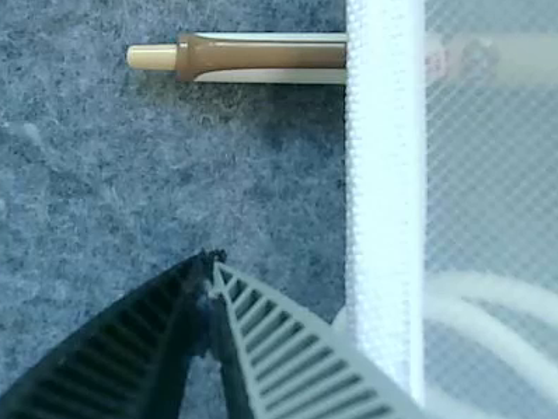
Give me the depth of the surface at (143, 146). -> About 18.2 cm
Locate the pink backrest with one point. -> Not visible
What is the depth value of the surface at (188, 287)? -> About 12.4 cm
i need the depth for the brown-capped pen at (240, 59) -> About 17.2 cm
